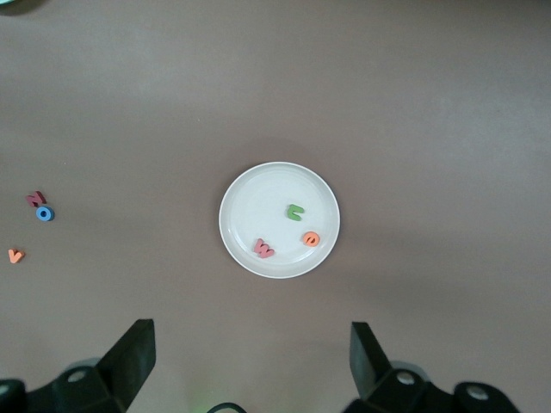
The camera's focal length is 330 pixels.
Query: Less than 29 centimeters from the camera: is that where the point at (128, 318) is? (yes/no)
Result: No
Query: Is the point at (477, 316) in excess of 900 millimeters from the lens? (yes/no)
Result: No
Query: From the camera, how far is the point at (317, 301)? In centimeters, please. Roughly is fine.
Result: 60 centimeters
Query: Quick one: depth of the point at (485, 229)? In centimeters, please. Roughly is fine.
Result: 57 centimeters
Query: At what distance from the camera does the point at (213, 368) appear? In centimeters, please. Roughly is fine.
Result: 64 centimeters
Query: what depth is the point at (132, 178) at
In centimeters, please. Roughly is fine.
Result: 56 centimeters
